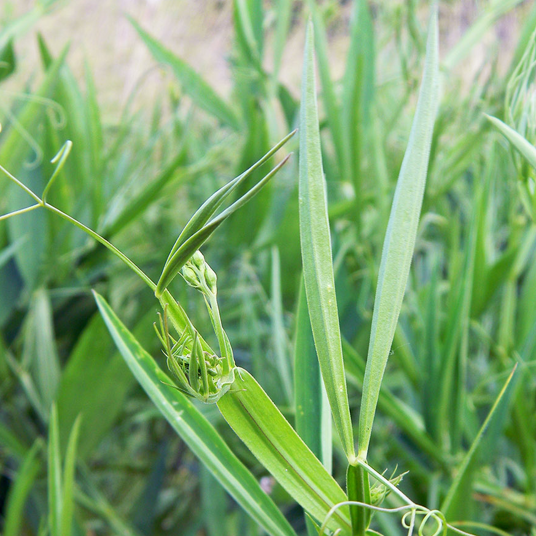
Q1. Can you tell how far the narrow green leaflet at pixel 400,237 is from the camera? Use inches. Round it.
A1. Around 7 in.

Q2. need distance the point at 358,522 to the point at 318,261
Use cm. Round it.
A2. Around 6 cm.

